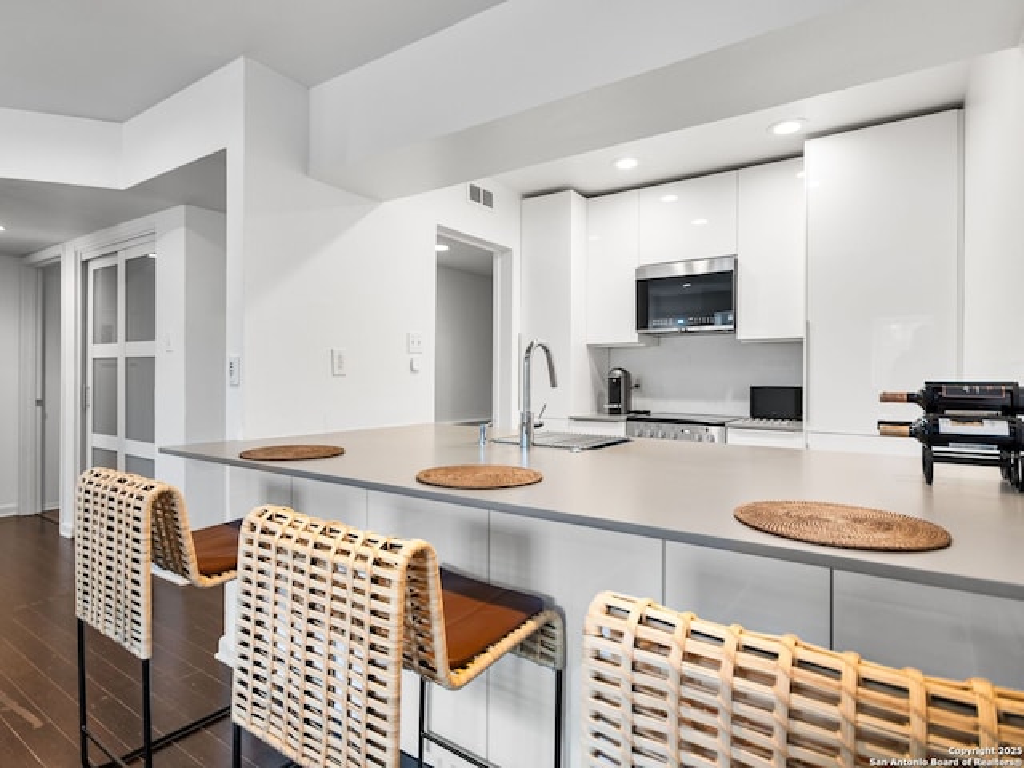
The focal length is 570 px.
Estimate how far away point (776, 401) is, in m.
3.627
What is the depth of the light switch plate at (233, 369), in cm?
229.5
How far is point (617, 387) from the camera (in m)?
4.105
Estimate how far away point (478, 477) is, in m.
1.355
